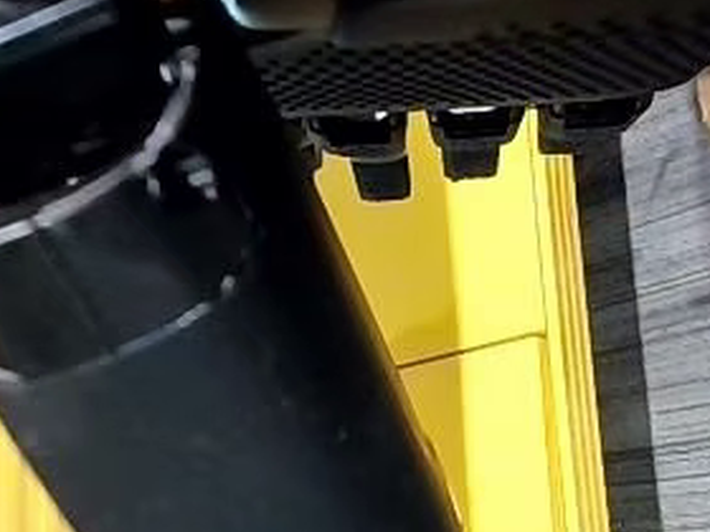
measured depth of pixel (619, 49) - 7 cm.
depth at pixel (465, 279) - 63 cm.
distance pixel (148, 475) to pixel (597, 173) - 75 cm.
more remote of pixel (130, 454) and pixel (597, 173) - Pixel (597, 173).
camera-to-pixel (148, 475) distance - 7 cm.
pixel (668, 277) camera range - 69 cm.
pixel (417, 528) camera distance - 8 cm.
